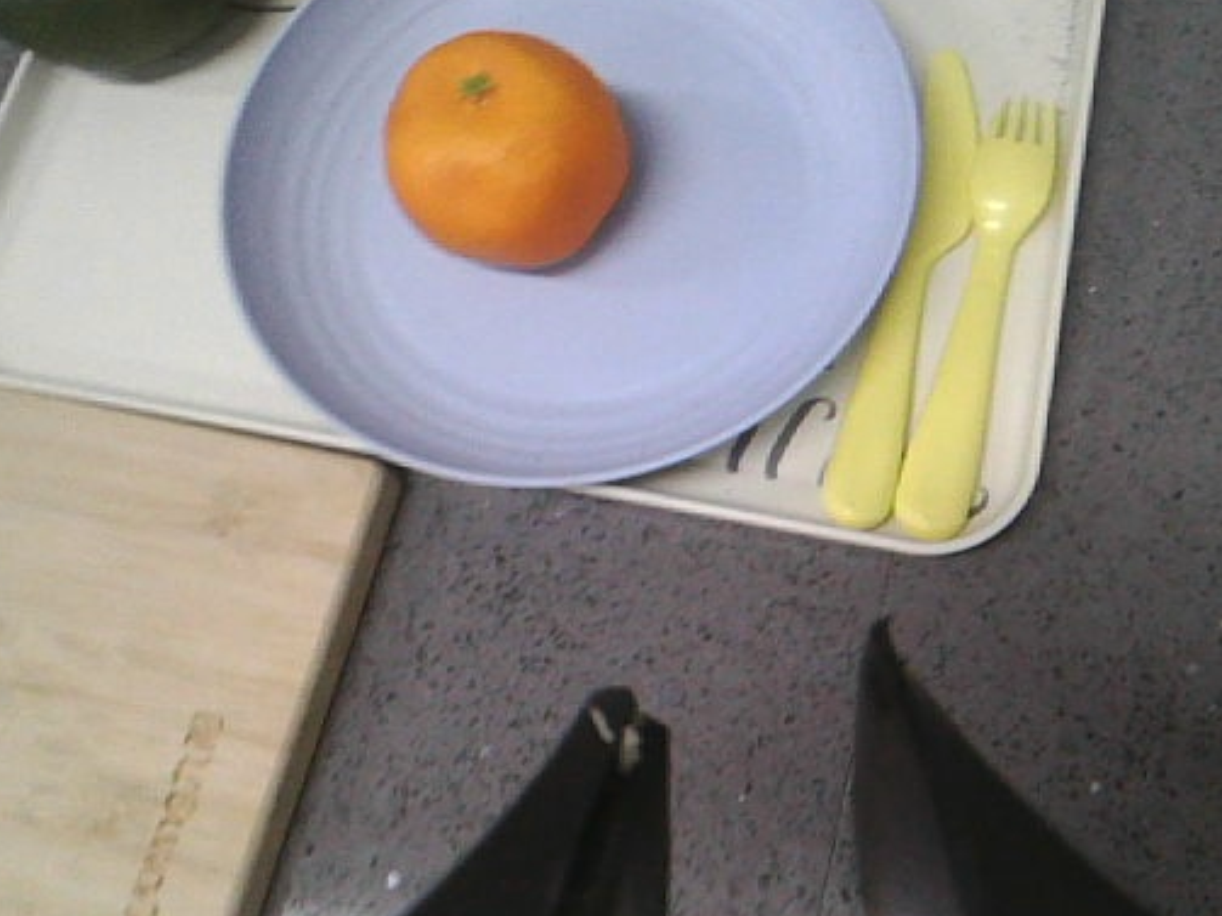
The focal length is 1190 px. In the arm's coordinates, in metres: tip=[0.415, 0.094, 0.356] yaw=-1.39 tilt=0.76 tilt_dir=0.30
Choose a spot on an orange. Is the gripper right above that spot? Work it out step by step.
Orange: pixel (508, 144)
Where the gripper would land: (860, 885)
Offset right in the image ≈ -0.085 m
Offset up in the image ≈ 0.196 m
Image right, in the arm's axes = (cos(yaw), sin(yaw)) = (cos(-1.39), sin(-1.39)) = (0.180, -0.984)
Image up, in the arm's axes = (-sin(yaw), cos(yaw)) = (0.984, 0.180)
Move = offset right × image right + offset up × image up = -0.085 × (0.180, -0.984) + 0.196 × (0.984, 0.180) = (0.178, 0.119) m
New position = tip + move = (0.415, 0.094) + (0.178, 0.119) = (0.593, 0.213) m
Length of the move = √(0.178² + 0.119²) = 0.214 m
Lined up (within 0.02 m)? 0.214 ≥ 0.02, so no
